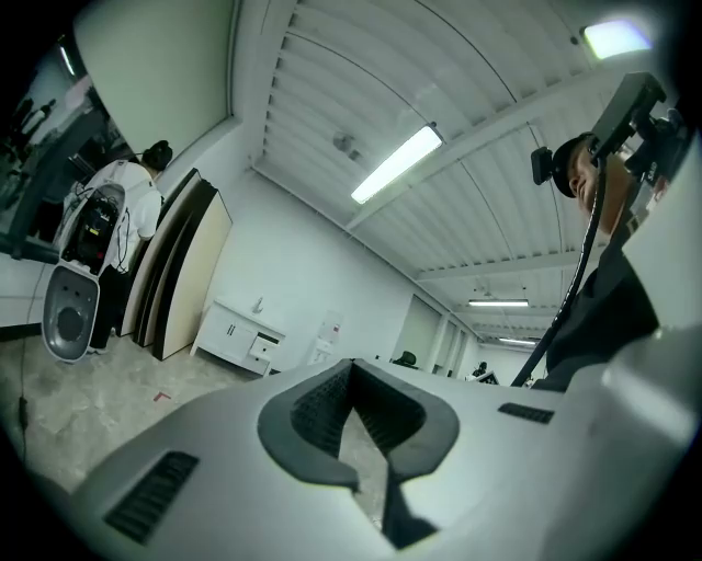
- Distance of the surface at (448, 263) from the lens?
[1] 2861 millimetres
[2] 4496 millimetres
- 1
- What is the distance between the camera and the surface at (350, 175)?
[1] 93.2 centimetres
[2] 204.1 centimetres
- 2
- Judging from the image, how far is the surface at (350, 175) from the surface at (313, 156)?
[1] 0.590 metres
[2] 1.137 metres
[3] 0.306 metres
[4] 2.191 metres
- 1
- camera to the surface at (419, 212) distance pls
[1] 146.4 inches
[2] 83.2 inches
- 2
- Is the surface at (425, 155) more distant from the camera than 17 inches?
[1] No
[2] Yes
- 2
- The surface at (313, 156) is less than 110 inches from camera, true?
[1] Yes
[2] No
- 1
